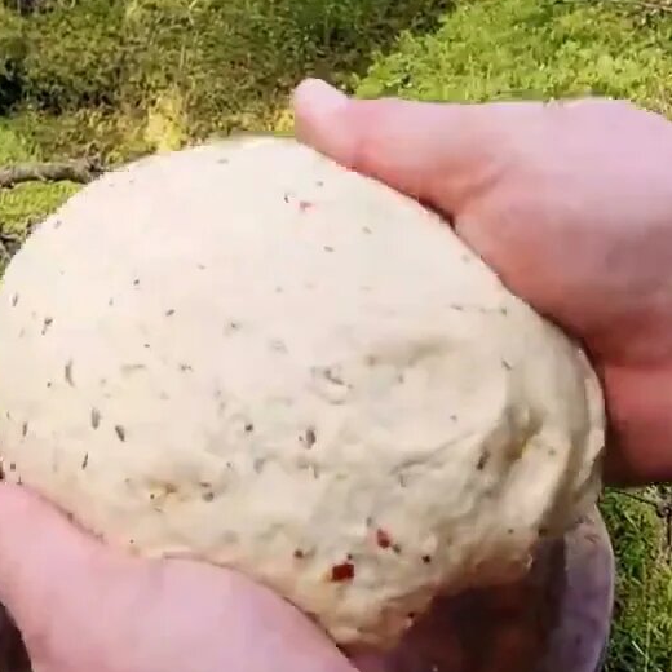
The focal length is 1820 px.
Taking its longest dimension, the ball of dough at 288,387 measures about 8.1 in.
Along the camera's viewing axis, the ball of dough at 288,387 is 22.8 in out.
